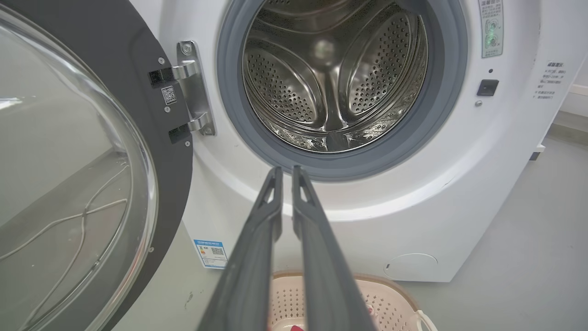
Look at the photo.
Is the point at [468, 111] nearer to the camera than the point at [343, 82], or the other way round? point at [468, 111]
How much is the distance from the point at [468, 111] to the point at [157, 128]? Measure in centimetres. Leave out the unit. 43
In this picture, how far from the camera is the point at [111, 79]? Measure in centimetres. Leave out the unit. 23
Depth of the point at [175, 257] minus depth of the point at [469, 197]? Measure in centimetres. Leave out the unit. 26
distance from camera to the point at [157, 128]? Measure in centimetres. Leave out the unit. 28
Could you tell me how far apart the point at [469, 197] and the point at [343, 82] really are? Measure in centimetres. Leave out the unit. 46
What is the distance between the camera and the point at [182, 207]? Measure in centimetres. Leave out the unit. 35
